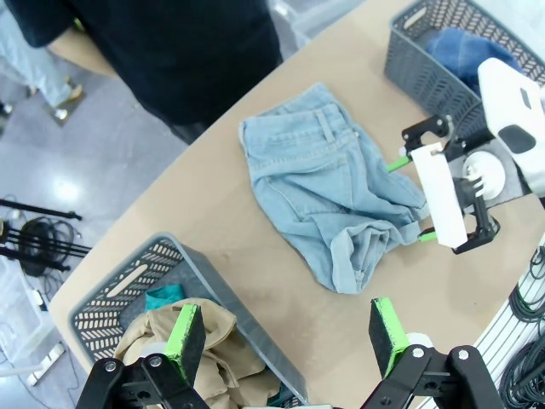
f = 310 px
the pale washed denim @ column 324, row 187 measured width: 27.6 cm.
